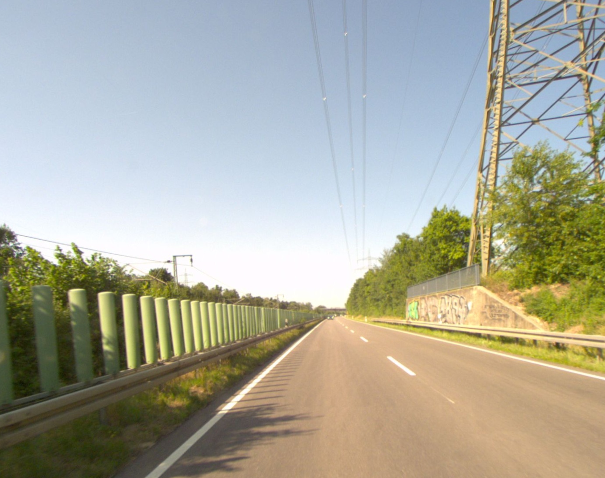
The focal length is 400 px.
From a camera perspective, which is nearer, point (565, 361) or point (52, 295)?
point (52, 295)

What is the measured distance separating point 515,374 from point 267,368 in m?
7.11

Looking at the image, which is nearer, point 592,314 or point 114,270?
point 114,270

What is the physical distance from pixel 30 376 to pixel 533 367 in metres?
11.3

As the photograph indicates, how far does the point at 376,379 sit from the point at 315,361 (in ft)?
14.1

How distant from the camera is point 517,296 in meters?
18.0

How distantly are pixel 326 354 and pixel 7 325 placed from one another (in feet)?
35.6

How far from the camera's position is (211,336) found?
10915 mm

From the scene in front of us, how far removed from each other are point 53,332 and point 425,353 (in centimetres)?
1187

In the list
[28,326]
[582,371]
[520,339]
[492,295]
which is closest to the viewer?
[28,326]

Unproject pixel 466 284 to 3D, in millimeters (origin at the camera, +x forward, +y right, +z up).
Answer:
(20951, 8862, -2464)

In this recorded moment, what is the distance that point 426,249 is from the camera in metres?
40.5

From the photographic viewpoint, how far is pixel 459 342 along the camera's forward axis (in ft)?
60.3

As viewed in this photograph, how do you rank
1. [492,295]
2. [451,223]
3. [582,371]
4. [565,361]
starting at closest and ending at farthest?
1. [582,371]
2. [565,361]
3. [492,295]
4. [451,223]

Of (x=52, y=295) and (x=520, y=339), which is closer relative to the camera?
(x=52, y=295)

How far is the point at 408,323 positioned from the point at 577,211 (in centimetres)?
1920

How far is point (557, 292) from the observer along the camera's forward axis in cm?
1696

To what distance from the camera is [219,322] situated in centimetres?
1166

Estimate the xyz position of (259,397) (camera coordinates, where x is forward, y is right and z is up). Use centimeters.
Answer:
(789, -88, -328)

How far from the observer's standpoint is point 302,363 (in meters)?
13.1

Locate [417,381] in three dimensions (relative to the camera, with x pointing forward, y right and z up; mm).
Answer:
(8736, 2715, -3311)

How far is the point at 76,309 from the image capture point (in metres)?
5.14

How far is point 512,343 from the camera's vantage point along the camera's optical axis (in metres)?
14.8
